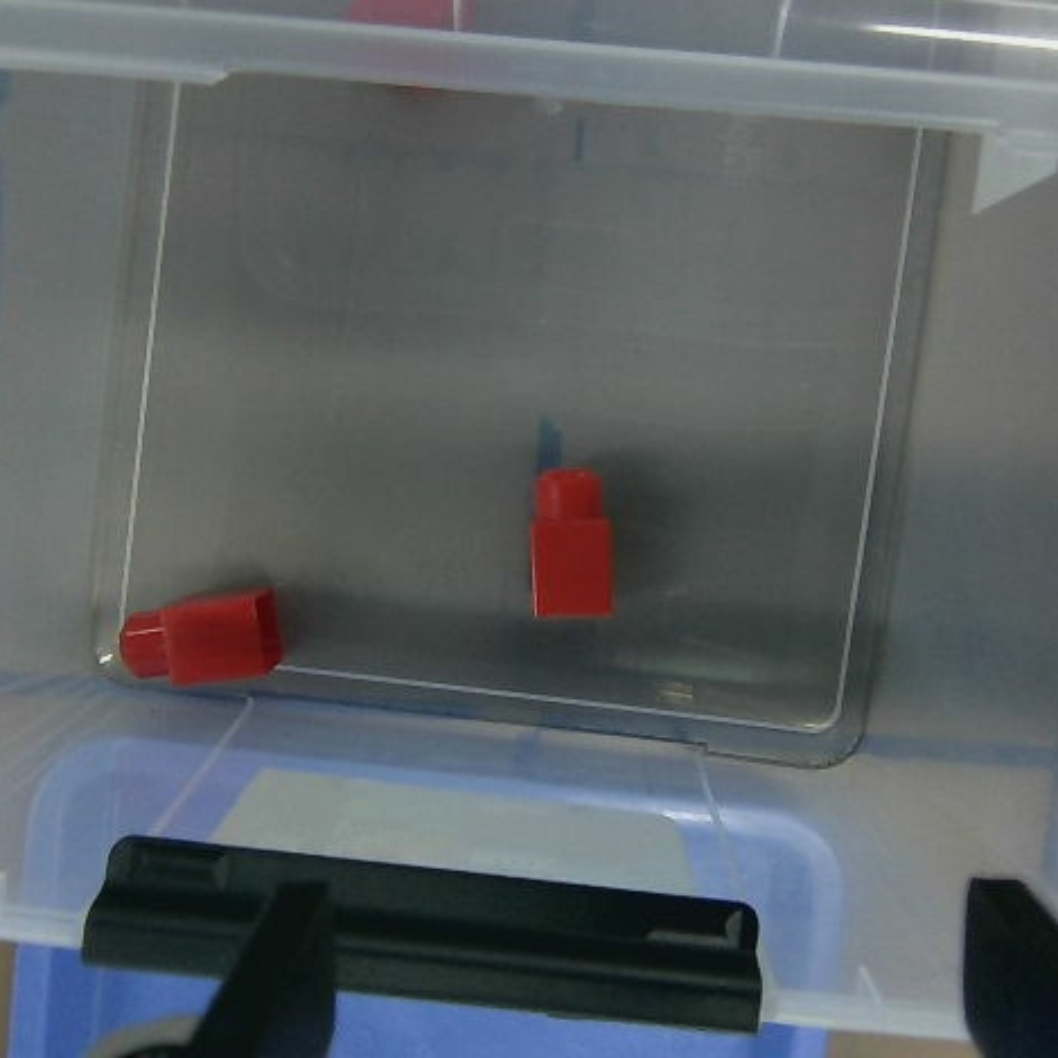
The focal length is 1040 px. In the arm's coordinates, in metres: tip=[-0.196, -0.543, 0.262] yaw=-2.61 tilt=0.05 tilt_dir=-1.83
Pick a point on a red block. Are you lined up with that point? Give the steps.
Red block: at (201, 639)
Going straight down, the gripper lands at: (578, 621)
Gap right in the picture ≈ -0.140 m
Gap up in the picture ≈ 0.001 m
Picture right, in the arm's axes = (cos(yaw), sin(yaw)) = (cos(-2.61), sin(-2.61)) = (-0.862, -0.507)
Picture up, in the arm's axes = (-sin(yaw), cos(yaw)) = (0.507, -0.862)
Move = gap right × picture right + gap up × picture up = -0.140 × (-0.862, -0.507) + 0.001 × (0.507, -0.862) = (0.121, 0.070) m
New position = tip + move = (-0.196, -0.543) + (0.121, 0.070) = (-0.075, -0.473) m
Distance to move = √(0.121² + 0.070²) = 0.140 m
Lined up (within 0.02 m)? 0.140 ≥ 0.02, so no
